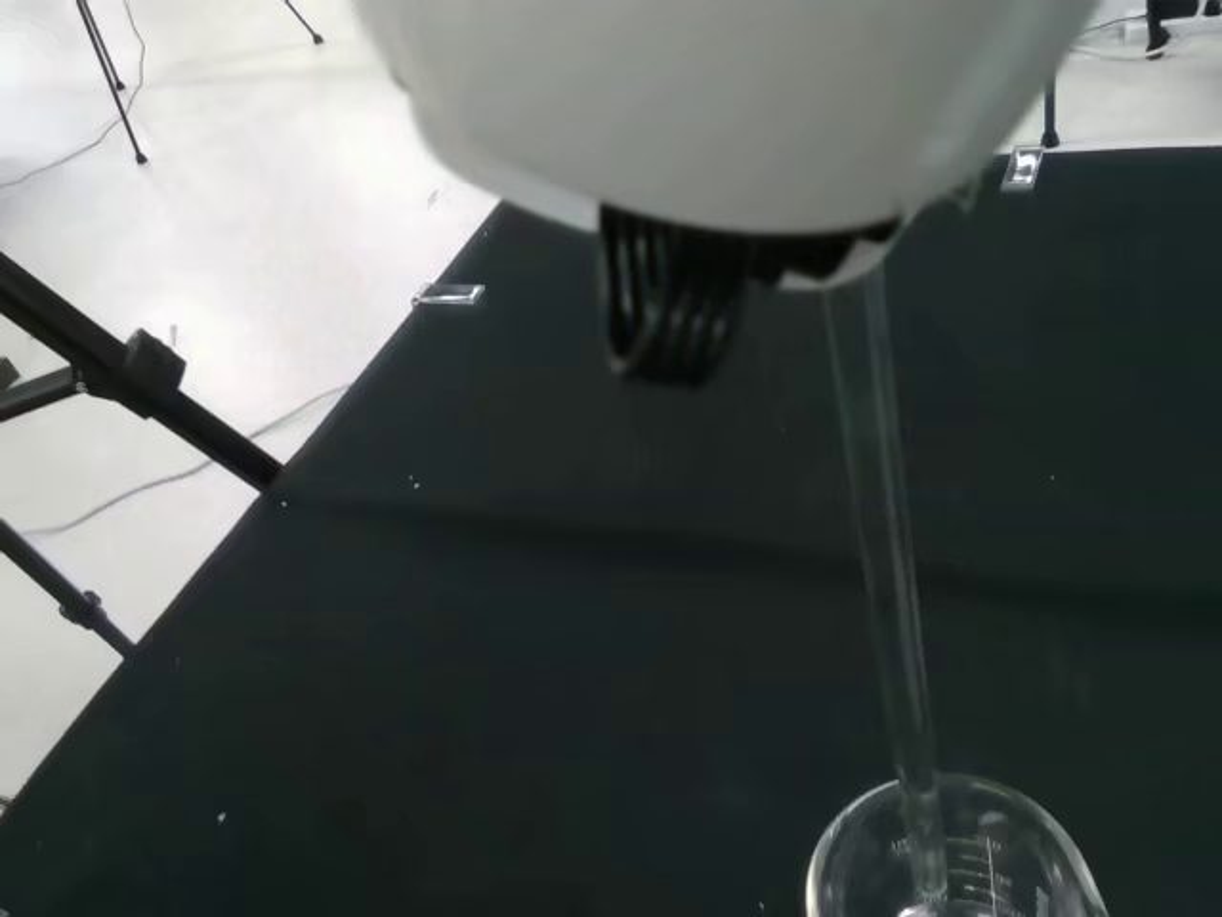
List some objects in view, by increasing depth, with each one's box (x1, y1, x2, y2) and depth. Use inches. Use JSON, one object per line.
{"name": "glass beaker", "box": [806, 774, 1107, 917], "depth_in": 12.3}
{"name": "black tripod", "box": [0, 254, 281, 655], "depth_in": 23.5}

